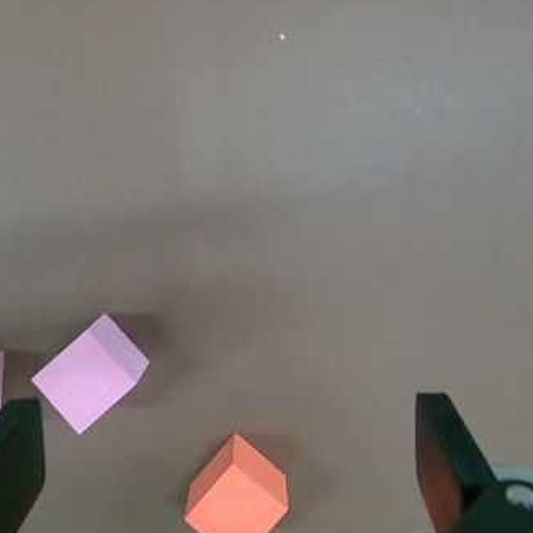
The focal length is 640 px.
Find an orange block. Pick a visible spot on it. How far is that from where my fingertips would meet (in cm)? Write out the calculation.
Where the fingertips would meet: pixel (230, 406), depth ≈ 16.4 cm
Orange block: pixel (236, 509), depth ≈ 50.5 cm
Ahead = object depth − fingertip depth = 50.5 − 16.4 = 34.1 cm
Right of the fingertips ≈ -1.8 cm
Down from the fingertips ≈ 20.8 cm
Straight-line distance = √(ahead² + right² + down²) = √(34.1² + (-1.8)² + 20.8²) = 40.0 cm
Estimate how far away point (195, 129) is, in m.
0.56
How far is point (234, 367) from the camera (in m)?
0.56
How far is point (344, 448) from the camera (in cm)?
56.4
